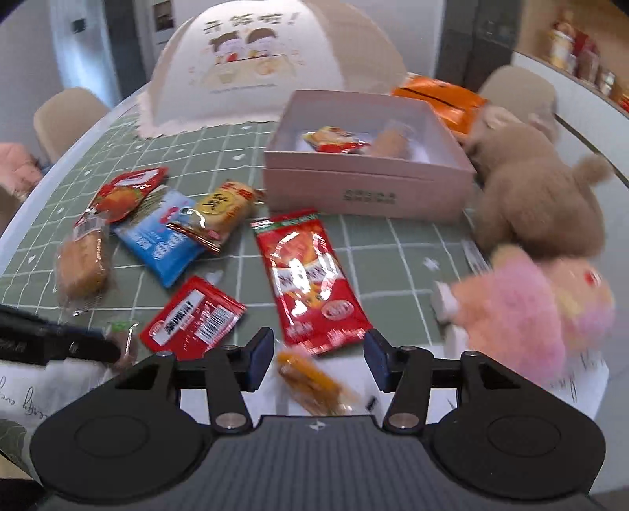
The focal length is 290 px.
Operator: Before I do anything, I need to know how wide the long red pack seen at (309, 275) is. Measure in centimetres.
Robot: 5.7 cm.
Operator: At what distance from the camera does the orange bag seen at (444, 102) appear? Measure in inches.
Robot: 14.9 in.
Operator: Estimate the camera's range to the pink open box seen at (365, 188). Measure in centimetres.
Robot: 26.1 cm.
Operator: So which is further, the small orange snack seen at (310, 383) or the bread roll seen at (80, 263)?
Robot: The bread roll.
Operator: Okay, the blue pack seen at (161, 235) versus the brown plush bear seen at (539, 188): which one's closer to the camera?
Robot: The brown plush bear.
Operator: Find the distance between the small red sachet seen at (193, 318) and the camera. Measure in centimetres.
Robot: 20.6 cm.
